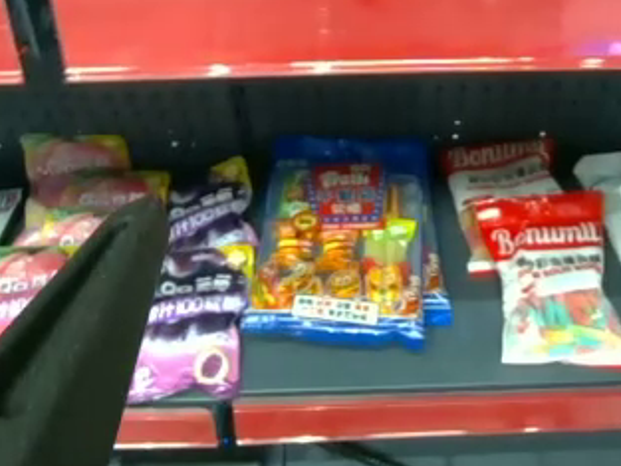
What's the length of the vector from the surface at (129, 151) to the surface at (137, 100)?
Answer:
2.5 in
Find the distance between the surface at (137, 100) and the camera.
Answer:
24.8 in
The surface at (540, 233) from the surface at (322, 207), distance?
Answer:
7.7 in
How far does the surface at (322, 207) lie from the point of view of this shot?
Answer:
23.2 in
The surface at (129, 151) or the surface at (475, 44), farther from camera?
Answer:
The surface at (129, 151)
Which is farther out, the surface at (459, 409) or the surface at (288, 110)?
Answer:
The surface at (288, 110)
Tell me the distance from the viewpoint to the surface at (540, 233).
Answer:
22.2 in
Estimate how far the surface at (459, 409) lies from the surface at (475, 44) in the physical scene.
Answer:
14.1 in
